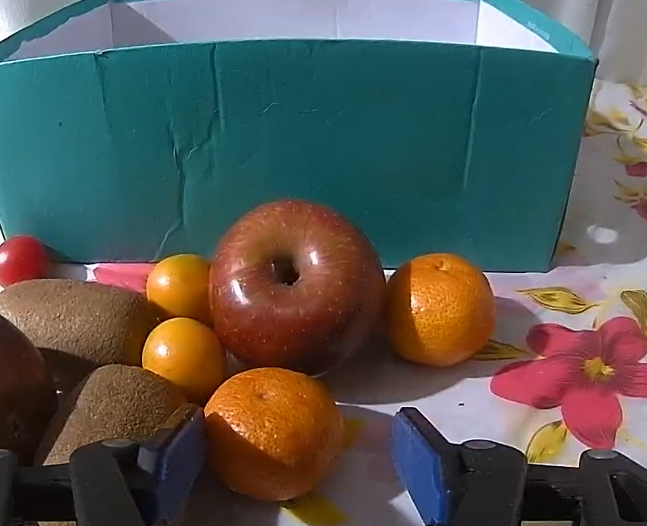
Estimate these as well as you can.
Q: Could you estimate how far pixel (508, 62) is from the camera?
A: About 20.4 cm from the camera.
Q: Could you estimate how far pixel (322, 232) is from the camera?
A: About 19.5 cm from the camera.
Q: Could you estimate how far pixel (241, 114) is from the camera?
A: About 21.7 cm from the camera.
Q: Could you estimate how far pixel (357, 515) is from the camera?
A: About 16.4 cm from the camera.
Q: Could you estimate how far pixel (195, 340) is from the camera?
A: About 18.9 cm from the camera.
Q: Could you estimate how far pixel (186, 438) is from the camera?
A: About 11.6 cm from the camera.
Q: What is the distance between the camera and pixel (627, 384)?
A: I'd estimate 20.5 cm.
